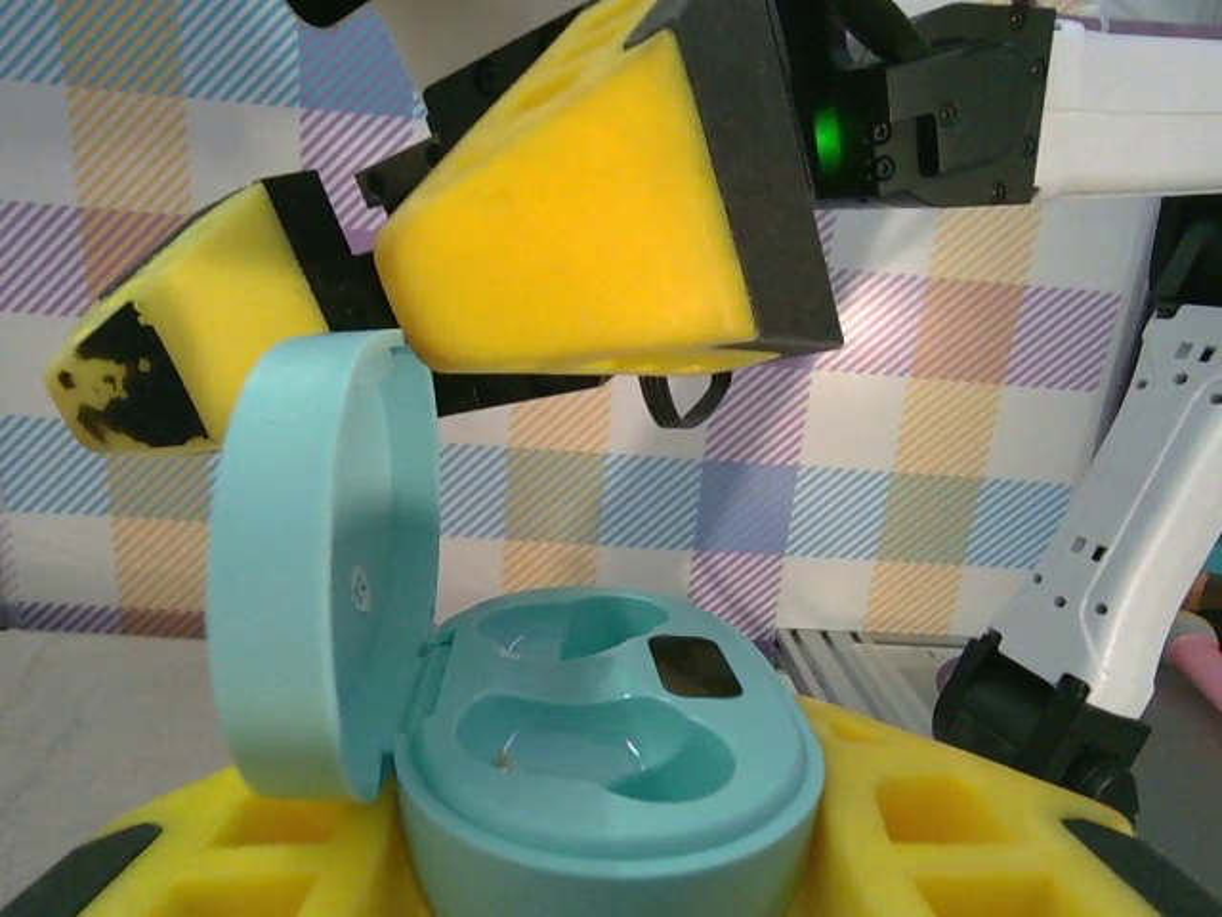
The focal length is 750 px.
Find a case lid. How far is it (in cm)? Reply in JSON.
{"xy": [306, 574], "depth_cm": 5.2}
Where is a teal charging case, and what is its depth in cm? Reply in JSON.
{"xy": [611, 746], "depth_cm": 7.1}
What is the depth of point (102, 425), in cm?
12.2
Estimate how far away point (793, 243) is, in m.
0.10
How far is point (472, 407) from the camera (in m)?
0.18
